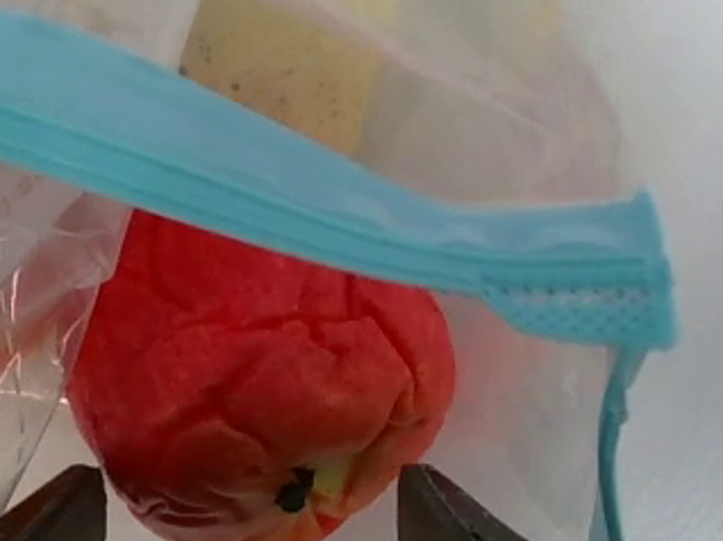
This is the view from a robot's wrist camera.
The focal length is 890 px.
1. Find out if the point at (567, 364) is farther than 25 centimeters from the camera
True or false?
false
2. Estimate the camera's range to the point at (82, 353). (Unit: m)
Maybe 0.132 meters.
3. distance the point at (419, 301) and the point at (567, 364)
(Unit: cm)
I'd say 5.4 centimeters.
